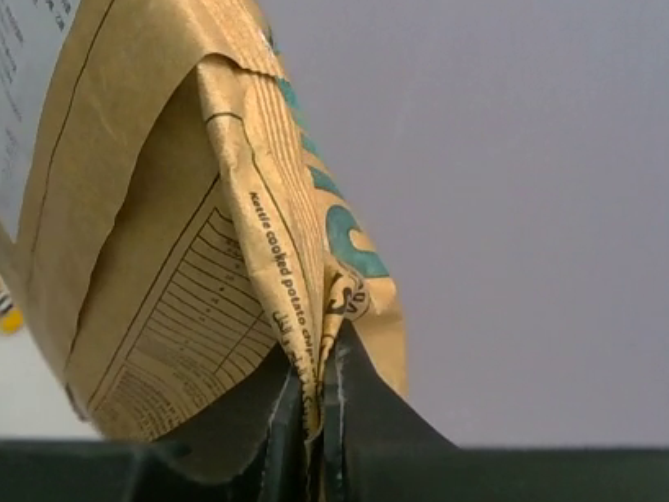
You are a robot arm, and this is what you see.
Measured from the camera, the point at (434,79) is 63.3 centimeters away.
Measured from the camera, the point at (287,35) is 80.4 centimeters away.
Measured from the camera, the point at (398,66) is 66.6 centimeters away.
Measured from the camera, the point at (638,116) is 48.6 centimeters away.
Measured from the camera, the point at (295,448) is 8.0 centimeters away.
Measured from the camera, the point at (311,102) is 79.2 centimeters away.
